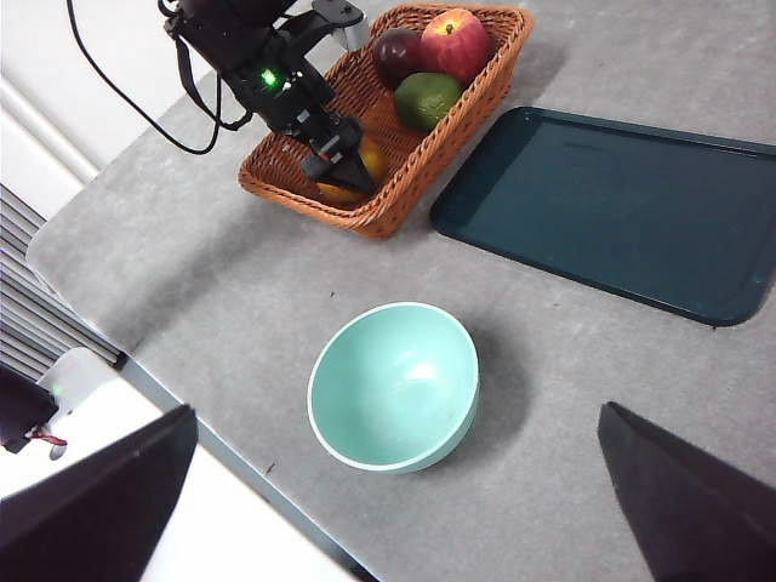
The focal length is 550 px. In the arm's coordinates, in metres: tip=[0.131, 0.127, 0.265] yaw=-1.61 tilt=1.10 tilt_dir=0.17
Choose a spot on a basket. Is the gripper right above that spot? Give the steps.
Basket: at (388, 200)
Going straight down, the gripper lands: below the image
Gap right in the image ≈ -0.079 m
Gap up in the image ≈ 0.288 m
Image right, in the arm's axes = (cos(yaw), sin(yaw)) = (cos(-1.61), sin(-1.61)) = (-0.039, -0.999)
Image up, in the arm's axes = (-sin(yaw), cos(yaw)) = (0.999, -0.039)
Move = gap right × image right + gap up × image up = -0.079 × (-0.039, -0.999) + 0.288 × (0.999, -0.039) = (0.291, 0.068) m
New position = tip + move = (0.131, 0.127) + (0.291, 0.068) = (0.422, 0.195) m
Length of the move = √(0.291² + 0.068²) = 0.299 m
Lined up (within 0.02 m)? 0.299 ≥ 0.02, so no
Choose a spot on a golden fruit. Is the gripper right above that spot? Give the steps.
Golden fruit: at (372, 158)
Going straight down, the gripper lands: below the image
Gap right in the image ≈ -0.098 m
Gap up in the image ≈ 0.361 m
Image right, in the arm's axes = (cos(yaw), sin(yaw)) = (cos(-1.61), sin(-1.61)) = (-0.039, -0.999)
Image up, in the arm's axes = (-sin(yaw), cos(yaw)) = (0.999, -0.039)
Move = gap right × image right + gap up × image up = -0.098 × (-0.039, -0.999) + 0.361 × (0.999, -0.039) = (0.364, 0.084) m
New position = tip + move = (0.131, 0.127) + (0.364, 0.084) = (0.495, 0.211) m
Length of the move = √(0.364² + 0.084²) = 0.374 m
Lined up (within 0.02 m)? 0.374 ≥ 0.02, so no
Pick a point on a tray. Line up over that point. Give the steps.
Tray: at (620, 207)
Going straight down, the gripper lands: below the image
Gap right in the image ≈ 0.096 m
Gap up in the image ≈ 0.275 m
Image right, in the arm's axes = (cos(yaw), sin(yaw)) = (cos(-1.61), sin(-1.61)) = (-0.039, -0.999)
Image up, in the arm's axes = (-sin(yaw), cos(yaw)) = (0.999, -0.039)
Move = gap right × image right + gap up × image up = 0.096 × (-0.039, -0.999) + 0.275 × (0.999, -0.039) = (0.271, -0.107) m
New position = tip + move = (0.131, 0.127) + (0.271, -0.107) = (0.402, 0.020) m
Length of the move = √(0.271² + (-0.107)²) = 0.291 m
Lined up before the move (within 0.02 m)? 0.291 ≥ 0.02, so no
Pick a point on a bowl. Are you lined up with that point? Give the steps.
Bowl: at (395, 386)
Going straight down, the gripper lands: below the image
Gap right in the image ≈ -0.096 m
Gap up in the image ≈ 0.151 m
Image right, in the arm's axes = (cos(yaw), sin(yaw)) = (cos(-1.61), sin(-1.61)) = (-0.039, -0.999)
Image up, in the arm's axes = (-sin(yaw), cos(yaw)) = (0.999, -0.039)
Move = gap right × image right + gap up × image up = -0.096 × (-0.039, -0.999) + 0.151 × (0.999, -0.039) = (0.155, 0.090) m
New position = tip + move = (0.131, 0.127) + (0.155, 0.090) = (0.286, 0.217) m
Length of the move = √(0.155² + 0.090²) = 0.179 m
Lined up (within 0.02 m)? 0.179 ≥ 0.02, so no
